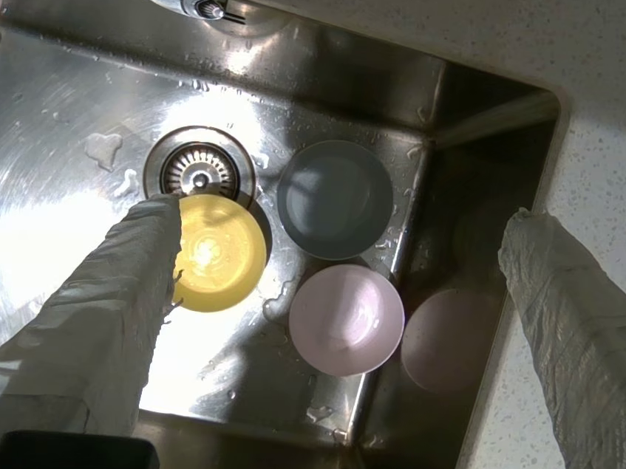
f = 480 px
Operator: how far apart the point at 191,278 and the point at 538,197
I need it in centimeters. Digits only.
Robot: 32.2
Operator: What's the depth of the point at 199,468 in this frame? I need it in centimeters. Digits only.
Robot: 49.3
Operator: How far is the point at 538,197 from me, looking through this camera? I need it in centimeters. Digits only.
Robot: 34.1
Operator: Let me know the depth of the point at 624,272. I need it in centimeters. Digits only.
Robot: 34.5
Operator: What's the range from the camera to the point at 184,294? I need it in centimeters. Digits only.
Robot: 48.0
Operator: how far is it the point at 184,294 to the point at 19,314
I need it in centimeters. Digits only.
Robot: 19.1
